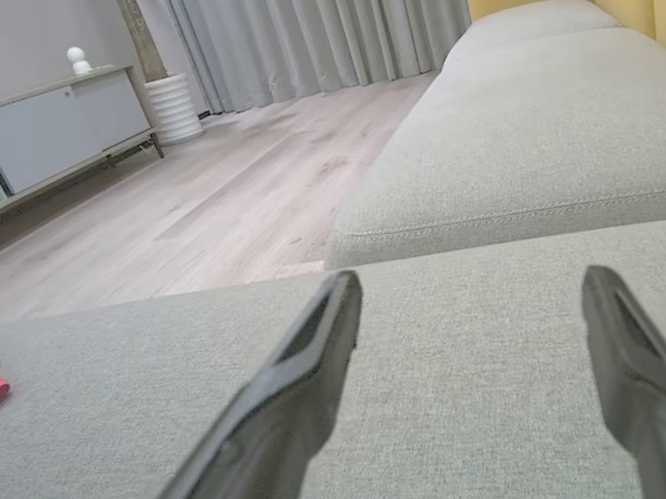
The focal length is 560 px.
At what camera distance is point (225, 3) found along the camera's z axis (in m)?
3.73

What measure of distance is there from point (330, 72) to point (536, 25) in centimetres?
218.9

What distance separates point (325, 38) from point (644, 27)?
8.435 ft

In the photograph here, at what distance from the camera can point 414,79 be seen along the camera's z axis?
11.214 ft

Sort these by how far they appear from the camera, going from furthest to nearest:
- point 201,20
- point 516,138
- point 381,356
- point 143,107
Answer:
point 201,20, point 143,107, point 516,138, point 381,356

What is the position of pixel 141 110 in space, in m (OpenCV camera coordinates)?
(-0.920, -0.687, 3.017)

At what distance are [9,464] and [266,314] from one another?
0.16m

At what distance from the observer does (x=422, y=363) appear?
0.976 ft

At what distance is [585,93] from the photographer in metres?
0.75

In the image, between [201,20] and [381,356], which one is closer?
[381,356]

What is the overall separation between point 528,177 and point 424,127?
302 mm

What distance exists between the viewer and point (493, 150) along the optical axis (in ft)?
2.15

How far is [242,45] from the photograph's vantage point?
3820 mm

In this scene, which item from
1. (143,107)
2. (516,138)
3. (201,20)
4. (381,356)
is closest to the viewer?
(381,356)

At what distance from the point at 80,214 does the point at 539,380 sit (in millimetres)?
2535

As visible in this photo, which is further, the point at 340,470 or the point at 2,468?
the point at 2,468

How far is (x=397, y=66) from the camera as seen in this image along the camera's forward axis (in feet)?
11.68

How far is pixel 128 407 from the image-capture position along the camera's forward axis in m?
0.36

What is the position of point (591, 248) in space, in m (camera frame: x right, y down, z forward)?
(0.181, 0.000, 0.366)

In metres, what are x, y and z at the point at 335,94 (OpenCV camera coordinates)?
(0.025, -0.968, 3.564)

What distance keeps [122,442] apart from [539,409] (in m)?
0.22

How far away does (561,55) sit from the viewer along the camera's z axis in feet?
3.50

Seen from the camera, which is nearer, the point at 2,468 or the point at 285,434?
the point at 285,434
